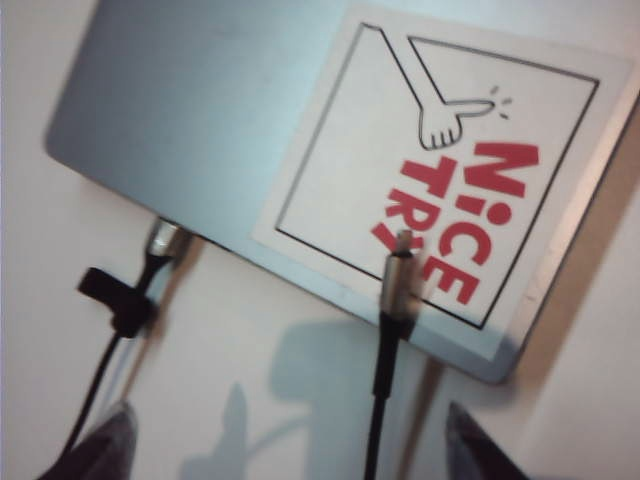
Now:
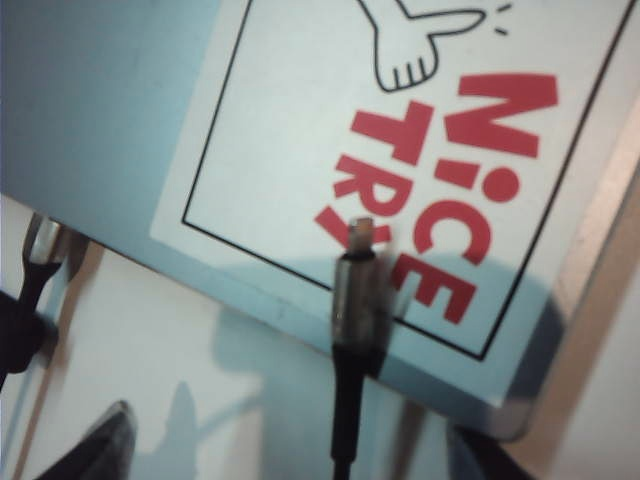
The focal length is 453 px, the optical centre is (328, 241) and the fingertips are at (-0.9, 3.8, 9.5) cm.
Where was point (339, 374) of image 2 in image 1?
[382, 333]
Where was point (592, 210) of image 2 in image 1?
[558, 231]
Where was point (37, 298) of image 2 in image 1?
[147, 283]
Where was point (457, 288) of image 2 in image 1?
[466, 280]
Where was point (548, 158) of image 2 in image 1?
[530, 198]
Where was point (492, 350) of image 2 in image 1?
[488, 322]
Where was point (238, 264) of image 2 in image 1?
[314, 260]
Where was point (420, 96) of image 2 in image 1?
[448, 153]
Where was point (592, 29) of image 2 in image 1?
[562, 118]
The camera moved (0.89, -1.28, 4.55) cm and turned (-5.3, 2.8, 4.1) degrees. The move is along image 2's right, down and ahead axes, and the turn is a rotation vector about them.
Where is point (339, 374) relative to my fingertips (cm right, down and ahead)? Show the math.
Match in image 1: (382, 333)
Lens distortion: small
Without the rotation = (382, 333) rotated by (5.3, -2.8, -4.1) degrees = (364, 287)
Shift in y = 287 − 374 = -87 px
Pixels from centre = 287 − 241 = 46 px
Depth = (focal length × move down − pixels from centre × move ahead) ÷ shift = (453 × (-1.28) − 46 × 4.55) ÷ (-87) = (-579.84 − 209.3) ÷ (-87) = -789.14 ÷ (-87) = 9.1 cm
Right of the camera = (x − centre x) × depth ÷ focal length = (339 − 328) × 9.1 ÷ 453 = 0.2 cm
Down from the camera = (y − centre y) × depth ÷ focal length = (374 − 241) × 9.1 ÷ 453 = 2.7 cm
Offset = (right, down, depth) − fingertips = (0.2, 2.7, 9.1) − (-0.9, 3.8, 9.5) = (1.1, -1.1, -0.4) cm
Between the fingers? maybe
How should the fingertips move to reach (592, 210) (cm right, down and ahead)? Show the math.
Match in image 1: (558, 231)
Lens distortion: small
Without the rotation = (558, 231) rotated by (5.3, -2.8, -4.1) degrees = (530, 174)
Shift in x = 530 − 592 = -62 px
Pixels from centre = 530 − 328 = 202 px
Depth = (focal length × move right − pixels from centre × move ahead) ÷ shift = (453 × 0.89 − 202 × 4.55) ÷ (-62) = (403.17 − 919.1) ÷ (-62) = -515.93 ÷ (-62) = 8.3 cm
Right of the camera = (x − centre x) × depth ÷ focal length = (592 − 328) × 8.3 ÷ 453 = 4.8 cm
Down from the camera = (y − centre y) × depth ÷ focal length = (210 − 241) × 8.3 ÷ 453 = -0.6 cm
Offset = (right, down, depth) − fingertips = (4.8, -0.6, 8.3) − (-0.9, 3.8, 9.5) = (5.7, -4.4, -1.2) cm
Between the fingers? no
